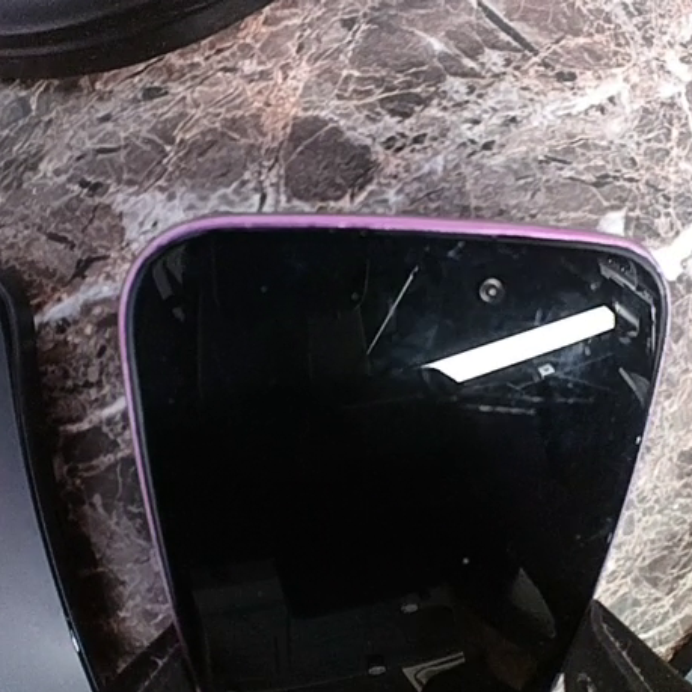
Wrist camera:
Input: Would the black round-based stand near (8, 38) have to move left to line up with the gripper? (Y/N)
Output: N
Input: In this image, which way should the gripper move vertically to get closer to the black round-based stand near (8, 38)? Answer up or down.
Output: up
